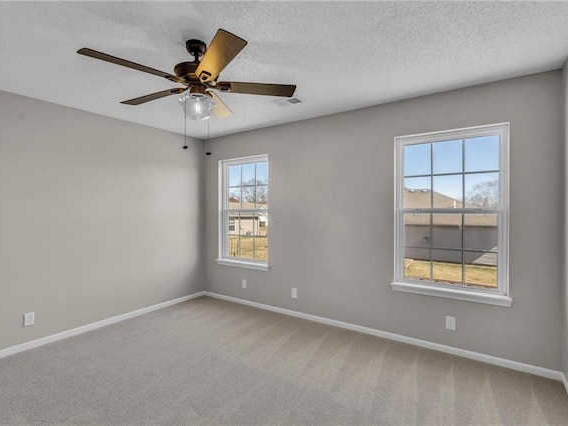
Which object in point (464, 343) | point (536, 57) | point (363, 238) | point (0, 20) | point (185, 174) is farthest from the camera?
point (185, 174)

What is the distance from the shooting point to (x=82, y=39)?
2.04 m

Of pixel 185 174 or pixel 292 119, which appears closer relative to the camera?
pixel 292 119

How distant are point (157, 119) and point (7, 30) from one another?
192cm

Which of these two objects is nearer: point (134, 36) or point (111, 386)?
point (134, 36)

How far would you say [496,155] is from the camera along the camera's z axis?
2810 millimetres

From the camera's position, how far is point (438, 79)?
271cm

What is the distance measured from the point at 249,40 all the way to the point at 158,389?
2656 mm

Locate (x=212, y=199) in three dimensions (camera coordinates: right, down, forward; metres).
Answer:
(-1.14, -0.22, 4.91)

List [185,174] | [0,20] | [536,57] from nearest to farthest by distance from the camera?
1. [0,20]
2. [536,57]
3. [185,174]

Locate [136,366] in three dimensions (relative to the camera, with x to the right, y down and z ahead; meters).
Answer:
(-1.31, 1.36, 2.73)

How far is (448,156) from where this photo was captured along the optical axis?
306cm

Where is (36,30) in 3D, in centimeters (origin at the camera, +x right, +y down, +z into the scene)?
(-157, -116, 195)

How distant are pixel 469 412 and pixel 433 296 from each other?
109 cm

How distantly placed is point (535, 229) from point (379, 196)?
53.1 inches

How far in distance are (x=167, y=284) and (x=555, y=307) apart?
4321 millimetres

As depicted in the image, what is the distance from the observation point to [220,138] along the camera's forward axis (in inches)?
188

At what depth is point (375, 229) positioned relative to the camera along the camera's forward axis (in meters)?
3.39

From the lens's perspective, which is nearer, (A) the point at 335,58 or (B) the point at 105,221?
(A) the point at 335,58

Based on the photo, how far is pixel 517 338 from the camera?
2666 millimetres

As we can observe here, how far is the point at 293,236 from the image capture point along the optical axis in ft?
13.2

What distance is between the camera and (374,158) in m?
3.39

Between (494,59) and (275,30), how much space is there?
169 centimetres
